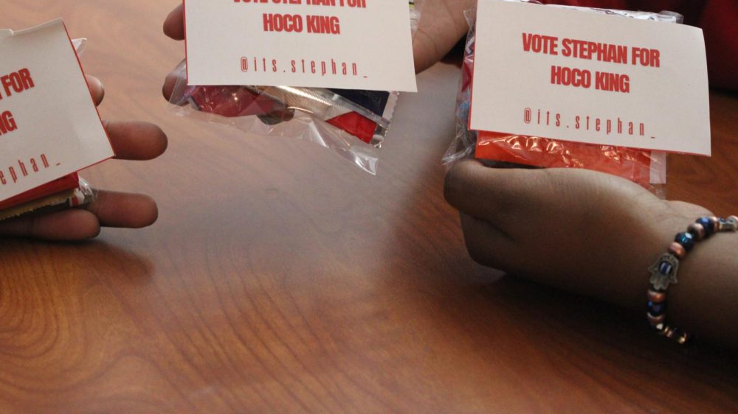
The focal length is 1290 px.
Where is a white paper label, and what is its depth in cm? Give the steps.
Location: (590, 77)
Endpoints: (475, 58), (707, 99)
Apparent span = sqrt((707 - 475)^2 + (99 - 58)^2) = 236 px
Actual span ≈ 9.2 cm
Distance = focal length * actual span / apparent span = 1290 * 9.2 / 236 = 50.3 cm
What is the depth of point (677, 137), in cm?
50.5
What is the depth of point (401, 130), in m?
0.621
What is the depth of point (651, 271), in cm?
45.5
